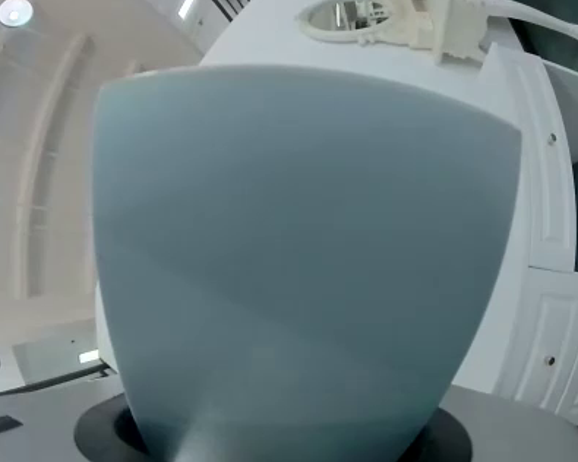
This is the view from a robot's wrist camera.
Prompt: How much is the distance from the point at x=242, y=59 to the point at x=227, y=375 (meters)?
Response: 2.046 m

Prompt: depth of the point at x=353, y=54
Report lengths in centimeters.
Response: 117.9 cm

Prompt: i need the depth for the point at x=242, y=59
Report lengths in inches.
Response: 59.2 in

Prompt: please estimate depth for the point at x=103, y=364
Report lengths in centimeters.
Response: 188.7 cm

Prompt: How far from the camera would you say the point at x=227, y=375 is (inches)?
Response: 1.7 in

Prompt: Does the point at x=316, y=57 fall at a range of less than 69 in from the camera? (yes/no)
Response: yes

